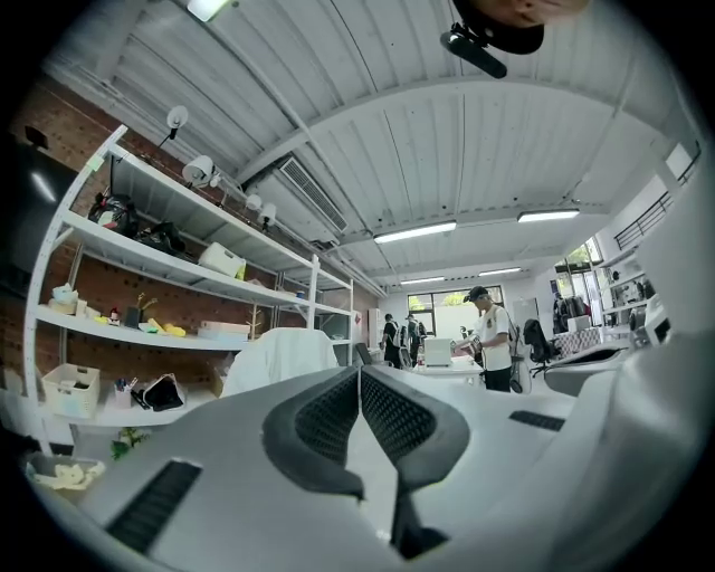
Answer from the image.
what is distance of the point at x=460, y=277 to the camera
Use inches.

193.3 in

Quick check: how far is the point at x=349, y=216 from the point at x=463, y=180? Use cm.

168.7 cm

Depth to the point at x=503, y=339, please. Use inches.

47.5 in

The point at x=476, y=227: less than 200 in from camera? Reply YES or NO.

YES

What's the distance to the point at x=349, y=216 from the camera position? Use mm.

2535 mm

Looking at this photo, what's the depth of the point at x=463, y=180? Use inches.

67.5 in

